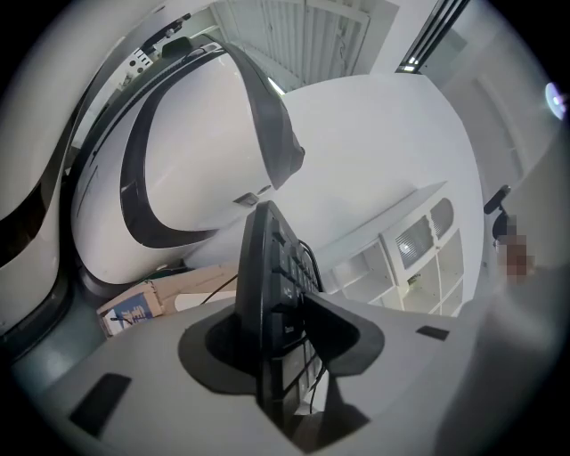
Pixel (270,304) appears at a camera distance of 2.9 in.
Pixel (264,253) appears at a camera distance of 3.4 in.
The picture puts pixel (259,285) at a depth of 2.9 in.
